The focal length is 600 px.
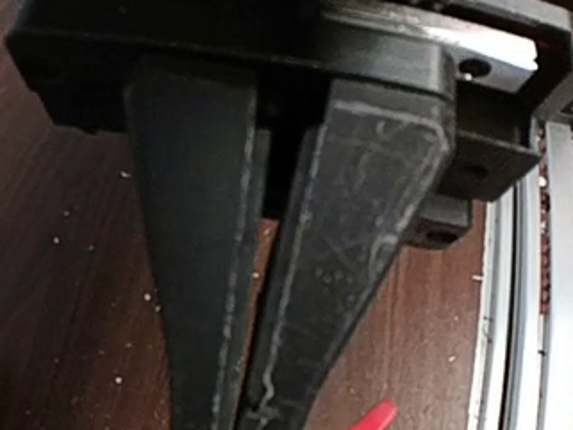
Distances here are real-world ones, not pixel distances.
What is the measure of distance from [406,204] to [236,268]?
0.026m

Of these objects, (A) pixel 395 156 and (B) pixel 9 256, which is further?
(B) pixel 9 256

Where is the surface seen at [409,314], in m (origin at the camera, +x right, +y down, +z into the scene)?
(0.074, 0.058, 0.349)

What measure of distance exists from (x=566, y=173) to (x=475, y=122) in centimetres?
35.4

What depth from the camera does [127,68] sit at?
0.091m

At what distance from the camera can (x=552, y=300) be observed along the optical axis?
1.177ft

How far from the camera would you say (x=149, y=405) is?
314mm

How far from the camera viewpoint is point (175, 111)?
0.272 feet

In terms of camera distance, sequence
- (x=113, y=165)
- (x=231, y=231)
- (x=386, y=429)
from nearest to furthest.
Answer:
(x=231, y=231) < (x=386, y=429) < (x=113, y=165)

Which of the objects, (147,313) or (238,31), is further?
(147,313)

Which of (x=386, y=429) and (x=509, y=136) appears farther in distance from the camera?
(x=386, y=429)

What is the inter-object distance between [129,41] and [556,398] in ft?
1.073

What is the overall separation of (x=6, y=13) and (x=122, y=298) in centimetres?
34.9

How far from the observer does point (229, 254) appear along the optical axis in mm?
83

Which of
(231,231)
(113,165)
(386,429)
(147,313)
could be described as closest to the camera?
(231,231)

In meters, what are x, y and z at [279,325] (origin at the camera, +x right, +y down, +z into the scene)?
(-0.001, 0.015, 0.083)

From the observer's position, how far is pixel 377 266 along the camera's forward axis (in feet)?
0.276

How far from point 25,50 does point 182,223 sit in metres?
0.039

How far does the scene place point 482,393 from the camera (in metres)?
0.323

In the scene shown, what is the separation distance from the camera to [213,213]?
83 mm

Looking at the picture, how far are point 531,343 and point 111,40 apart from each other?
1.076 ft

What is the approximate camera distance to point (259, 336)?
0.276ft

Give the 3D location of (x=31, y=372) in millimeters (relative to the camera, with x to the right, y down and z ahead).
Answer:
(-150, 91, 322)
